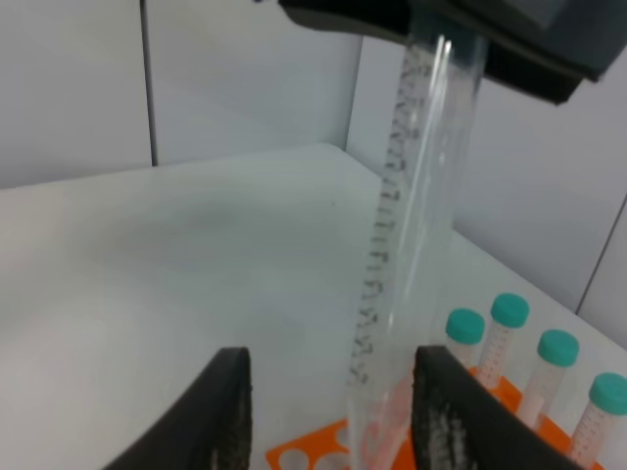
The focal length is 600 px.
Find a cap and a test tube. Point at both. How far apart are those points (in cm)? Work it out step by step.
Cap: pixel (464, 325), depth ≈ 34.5 cm
Test tube: pixel (558, 347), depth ≈ 33.6 cm
Offset across the image ≈ 5.1 cm
Depth offset = 34.5 - 33.6 = 0.9 cm
Straight-line distance = √(offset across the image² + depth offset²) = √(5.1² + 0.9²) = 5.2 cm
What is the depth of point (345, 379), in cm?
46.0
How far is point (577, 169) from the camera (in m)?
0.550
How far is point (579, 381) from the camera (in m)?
0.492
